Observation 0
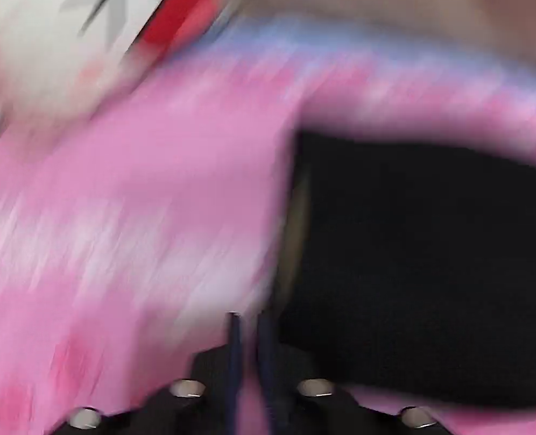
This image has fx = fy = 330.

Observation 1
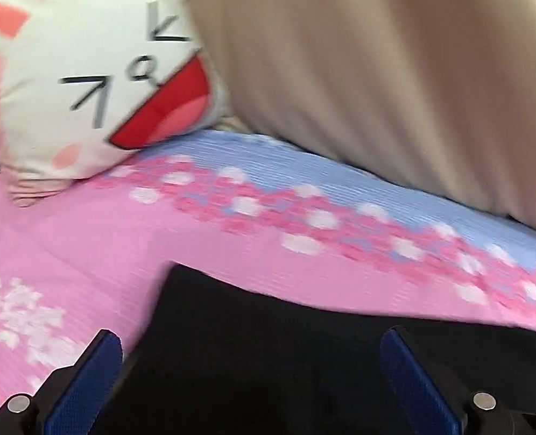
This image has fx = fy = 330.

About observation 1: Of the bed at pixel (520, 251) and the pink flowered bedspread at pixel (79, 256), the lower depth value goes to the pink flowered bedspread.
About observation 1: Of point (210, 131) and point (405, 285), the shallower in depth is point (405, 285).
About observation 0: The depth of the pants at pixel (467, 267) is 15.4 cm.
